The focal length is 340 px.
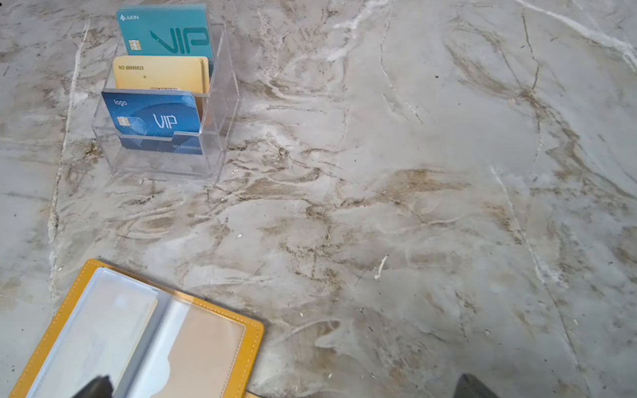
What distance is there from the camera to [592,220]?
0.26 meters

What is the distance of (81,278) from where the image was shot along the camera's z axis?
0.25m

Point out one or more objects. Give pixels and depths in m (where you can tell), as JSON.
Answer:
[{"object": "clear plastic stand", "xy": [223, 108]}, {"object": "credit cards", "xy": [162, 75], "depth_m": 0.284}, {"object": "yellow card holder", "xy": [192, 374], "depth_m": 0.220}, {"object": "table", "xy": [438, 162], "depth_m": 0.289}]

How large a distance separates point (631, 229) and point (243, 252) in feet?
0.89

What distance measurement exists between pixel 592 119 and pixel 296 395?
11.89 inches

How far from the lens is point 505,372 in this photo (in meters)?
0.22

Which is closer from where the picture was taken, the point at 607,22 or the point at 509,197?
the point at 509,197

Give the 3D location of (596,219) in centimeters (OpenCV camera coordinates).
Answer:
(19.1, 1.3, 26.1)

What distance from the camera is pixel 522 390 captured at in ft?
0.71

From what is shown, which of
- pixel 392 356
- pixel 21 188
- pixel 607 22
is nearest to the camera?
pixel 392 356

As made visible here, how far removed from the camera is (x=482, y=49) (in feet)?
1.12

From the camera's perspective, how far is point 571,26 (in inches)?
13.61

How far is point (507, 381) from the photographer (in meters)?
0.22

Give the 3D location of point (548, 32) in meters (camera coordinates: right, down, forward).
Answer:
(0.212, -0.146, 0.345)

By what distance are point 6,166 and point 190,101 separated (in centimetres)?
22.4

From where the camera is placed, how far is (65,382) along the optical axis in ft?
0.71

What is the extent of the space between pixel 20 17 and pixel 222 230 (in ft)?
1.49

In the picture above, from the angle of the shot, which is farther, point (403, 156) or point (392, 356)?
point (403, 156)
